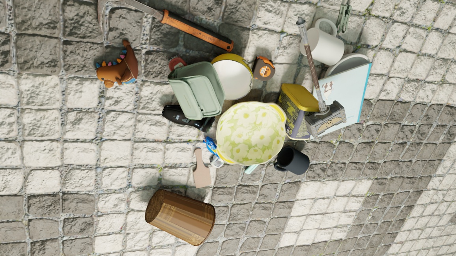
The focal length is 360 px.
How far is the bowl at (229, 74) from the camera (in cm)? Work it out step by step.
Opposite edges: (225, 53), (242, 97)
Physical size ≈ 11.7 cm
Size in pixels = √((242 − 225)² + (97 − 53)²) = 47 px
Distance = focal length × physical size / size in pixels = 360 × 11.7 / 47 = 89.6 cm
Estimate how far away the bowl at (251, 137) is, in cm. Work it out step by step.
Opposite edges: (215, 133), (285, 133)
Physical size ≈ 19.4 cm
Size in pixels = 285 − 215 = 70 px
Distance = focal length × physical size / size in pixels = 360 × 19.4 / 70 = 99.8 cm
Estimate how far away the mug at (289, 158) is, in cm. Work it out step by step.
Opposite edges: (277, 155), (308, 168)
Physical size ≈ 10.7 cm
Size in pixels = √((308 − 277)² + (168 − 155)²) = 34 px
Distance = focal length × physical size / size in pixels = 360 × 10.7 / 34 = 113.3 cm
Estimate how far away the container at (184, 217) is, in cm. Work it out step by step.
Opposite edges: (150, 198), (212, 229)
Physical size ≈ 20.3 cm
Size in pixels = √((212 − 150)² + (229 − 198)²) = 69 px
Distance = focal length × physical size / size in pixels = 360 × 20.3 / 69 = 105.9 cm
